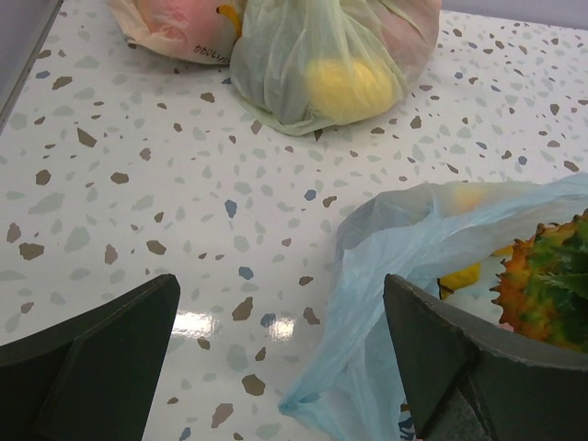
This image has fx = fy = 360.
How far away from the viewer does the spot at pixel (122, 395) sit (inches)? 4.0 in
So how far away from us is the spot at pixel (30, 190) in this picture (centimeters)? 36.6 cm
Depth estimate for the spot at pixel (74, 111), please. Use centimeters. 41.3 cm
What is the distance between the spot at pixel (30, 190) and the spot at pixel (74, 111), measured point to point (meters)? 0.107 m
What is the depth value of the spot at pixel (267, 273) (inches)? 14.0 in
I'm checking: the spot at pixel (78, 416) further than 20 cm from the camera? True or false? False
